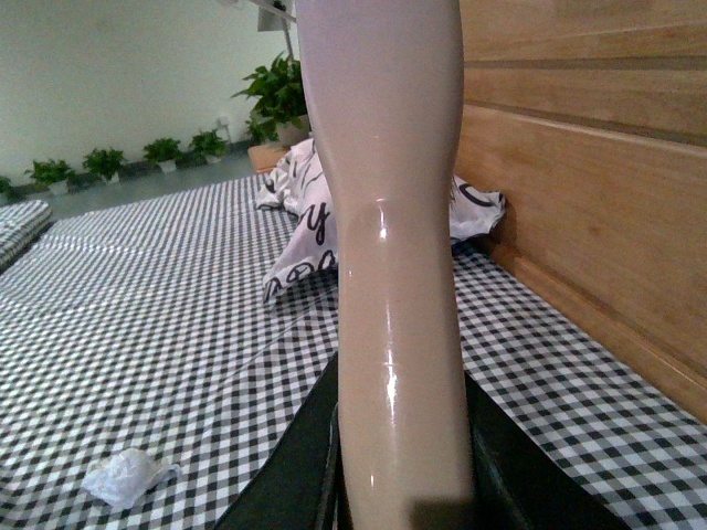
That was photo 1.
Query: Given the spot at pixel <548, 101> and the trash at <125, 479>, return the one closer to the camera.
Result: The trash at <125, 479>
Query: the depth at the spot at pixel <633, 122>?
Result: 432 mm
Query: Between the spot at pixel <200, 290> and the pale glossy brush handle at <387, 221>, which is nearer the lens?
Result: The pale glossy brush handle at <387, 221>
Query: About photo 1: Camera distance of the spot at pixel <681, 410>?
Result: 426 mm
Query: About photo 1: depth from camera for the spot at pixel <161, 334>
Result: 716 mm
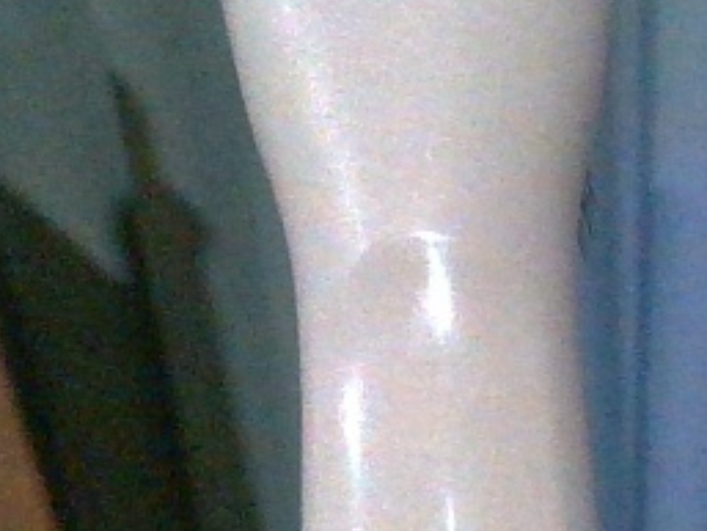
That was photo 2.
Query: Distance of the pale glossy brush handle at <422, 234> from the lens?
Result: 86 mm
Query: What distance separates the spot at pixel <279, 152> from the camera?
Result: 96 mm
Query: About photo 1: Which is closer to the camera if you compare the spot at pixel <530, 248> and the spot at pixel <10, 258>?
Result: The spot at pixel <530, 248>
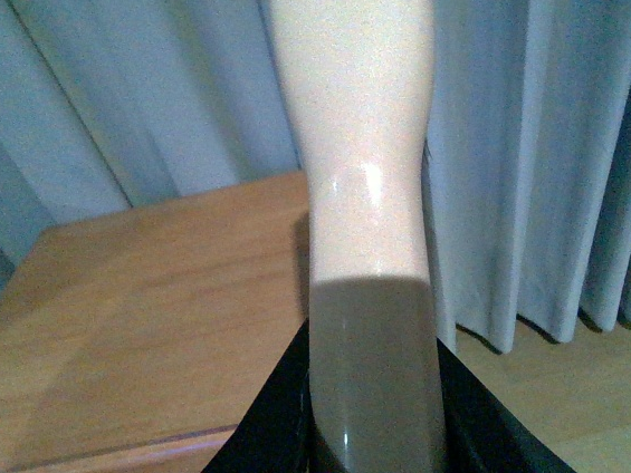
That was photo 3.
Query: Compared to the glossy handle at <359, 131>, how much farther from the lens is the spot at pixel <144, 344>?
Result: 398 mm
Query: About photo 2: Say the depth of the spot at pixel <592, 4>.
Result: 99 mm
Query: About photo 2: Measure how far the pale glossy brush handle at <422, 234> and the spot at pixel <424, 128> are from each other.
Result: 9 mm
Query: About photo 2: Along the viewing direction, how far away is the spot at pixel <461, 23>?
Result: 93 mm
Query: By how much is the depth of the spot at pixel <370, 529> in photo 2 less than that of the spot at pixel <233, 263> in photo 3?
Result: 492 mm
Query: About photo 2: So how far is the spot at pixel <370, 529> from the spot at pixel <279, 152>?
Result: 35 mm
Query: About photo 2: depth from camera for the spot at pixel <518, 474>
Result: 77 mm
